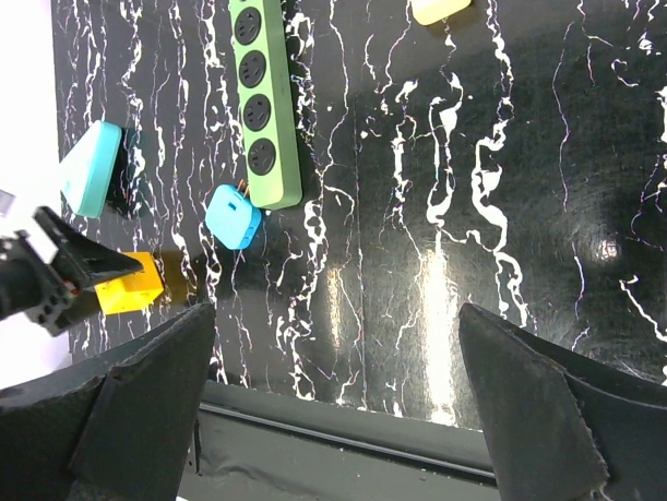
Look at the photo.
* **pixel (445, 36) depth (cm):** 34.8
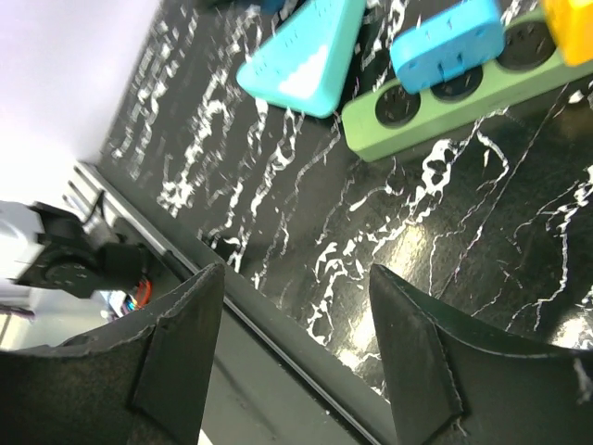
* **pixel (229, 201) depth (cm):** 41.9
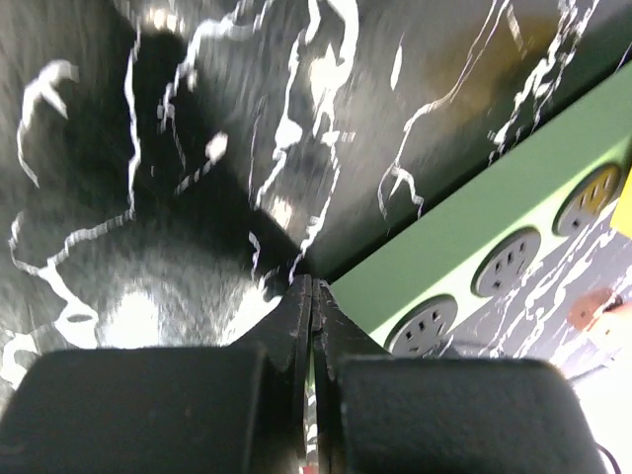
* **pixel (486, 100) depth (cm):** 14.3
